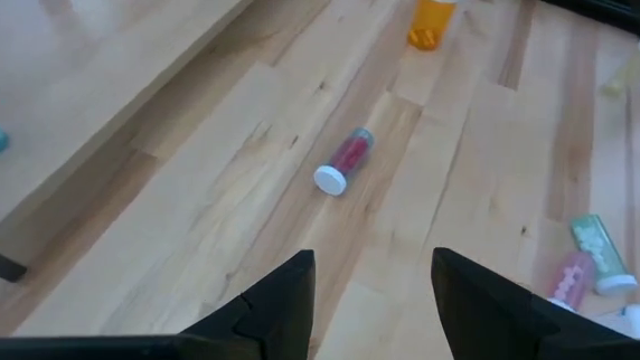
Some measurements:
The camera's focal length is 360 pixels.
Prompt: To approach the orange bottle at [432, 29] from the side away from the pink-red vial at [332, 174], do I come in from the right or left, in the camera view?
Response: right

Prompt: Drawing a vertical line through the orange bottle at [432, 29], how many of the pink-red vial and the orange bottle at [432, 29] lie strictly to its left in the picture: one or none?
Response: one

